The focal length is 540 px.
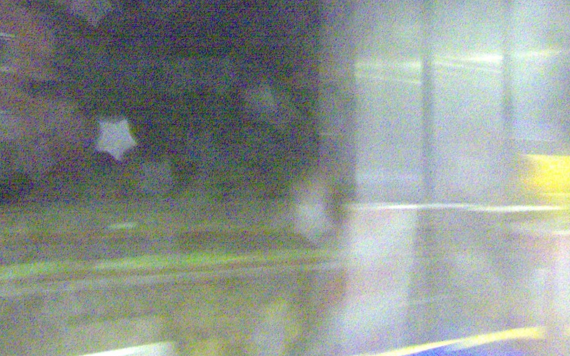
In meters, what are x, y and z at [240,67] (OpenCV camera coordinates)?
(-1.28, -2.95, 14.97)

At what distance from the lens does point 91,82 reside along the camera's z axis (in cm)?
1320

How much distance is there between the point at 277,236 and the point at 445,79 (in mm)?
8461

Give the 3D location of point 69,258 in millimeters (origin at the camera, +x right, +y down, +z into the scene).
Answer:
(-3136, 1132, 7578)

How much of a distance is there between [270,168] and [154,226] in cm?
368

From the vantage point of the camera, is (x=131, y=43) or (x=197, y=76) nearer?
(x=131, y=43)

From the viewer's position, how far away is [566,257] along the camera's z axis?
7.76ft

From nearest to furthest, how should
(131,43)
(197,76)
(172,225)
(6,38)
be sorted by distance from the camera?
(172,225), (131,43), (197,76), (6,38)

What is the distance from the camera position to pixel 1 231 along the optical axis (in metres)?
9.45

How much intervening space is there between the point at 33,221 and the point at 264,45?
26.9 feet

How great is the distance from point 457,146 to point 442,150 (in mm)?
153

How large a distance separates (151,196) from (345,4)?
392 inches

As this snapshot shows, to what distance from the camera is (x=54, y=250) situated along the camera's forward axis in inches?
330

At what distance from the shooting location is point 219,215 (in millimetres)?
12021

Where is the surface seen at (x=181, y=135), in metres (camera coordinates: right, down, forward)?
(-2.70, -1.05, 13.88)

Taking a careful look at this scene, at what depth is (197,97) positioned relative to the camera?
1408cm

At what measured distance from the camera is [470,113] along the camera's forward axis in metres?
2.97

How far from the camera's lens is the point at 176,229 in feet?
35.8

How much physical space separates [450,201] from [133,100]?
11159 mm

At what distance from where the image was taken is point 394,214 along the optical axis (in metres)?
3.42

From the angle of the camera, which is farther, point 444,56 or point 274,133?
point 274,133

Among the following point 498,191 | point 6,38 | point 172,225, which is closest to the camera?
point 498,191

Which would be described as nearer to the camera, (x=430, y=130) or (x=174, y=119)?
(x=430, y=130)
